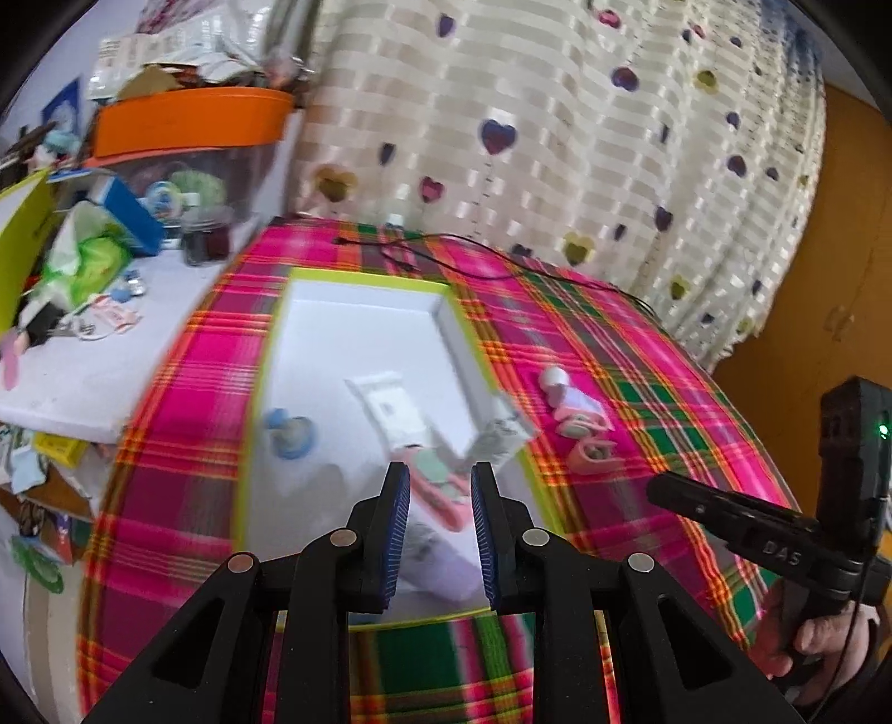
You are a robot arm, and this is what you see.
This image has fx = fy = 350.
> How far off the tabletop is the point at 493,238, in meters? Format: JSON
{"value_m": 0.017}
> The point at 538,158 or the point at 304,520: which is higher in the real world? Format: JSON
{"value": "point at 538,158"}
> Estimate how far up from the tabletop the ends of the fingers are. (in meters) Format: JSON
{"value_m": 0.063}
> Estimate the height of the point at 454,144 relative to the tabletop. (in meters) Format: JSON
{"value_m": 0.170}
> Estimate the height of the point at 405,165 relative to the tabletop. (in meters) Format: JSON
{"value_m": 0.112}
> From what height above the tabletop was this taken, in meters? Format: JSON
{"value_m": 0.171}
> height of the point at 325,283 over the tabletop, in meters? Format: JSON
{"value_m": 0.024}
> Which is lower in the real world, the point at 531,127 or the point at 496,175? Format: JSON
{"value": "point at 496,175"}
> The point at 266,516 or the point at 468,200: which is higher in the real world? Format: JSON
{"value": "point at 468,200"}
